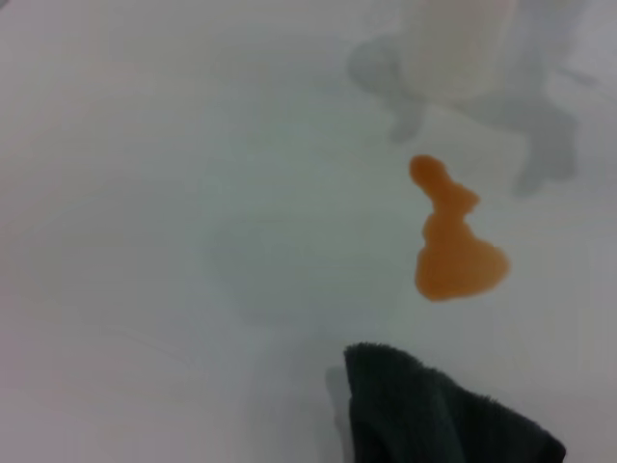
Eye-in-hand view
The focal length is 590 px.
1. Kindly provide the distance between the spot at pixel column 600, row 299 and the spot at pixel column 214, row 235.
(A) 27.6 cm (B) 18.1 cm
B
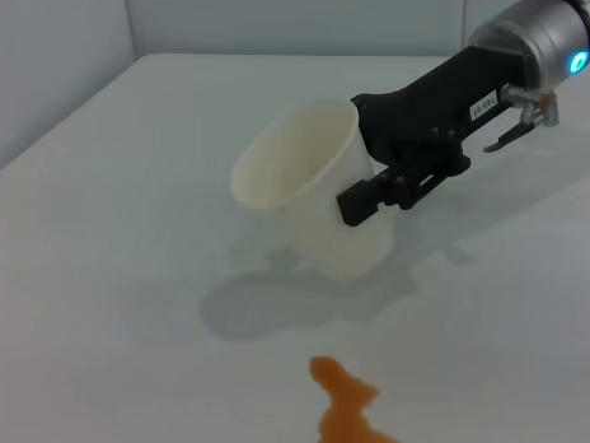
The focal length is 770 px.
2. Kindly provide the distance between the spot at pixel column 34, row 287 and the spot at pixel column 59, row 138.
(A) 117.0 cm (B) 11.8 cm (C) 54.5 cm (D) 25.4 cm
D
